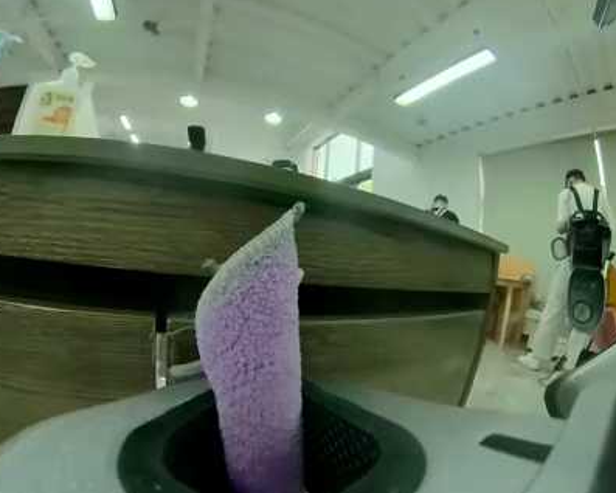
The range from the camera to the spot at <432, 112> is 3159 mm.
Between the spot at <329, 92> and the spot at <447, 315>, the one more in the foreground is the spot at <447, 315>.
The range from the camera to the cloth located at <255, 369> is 63 mm.
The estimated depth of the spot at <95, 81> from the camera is 1880 mm.
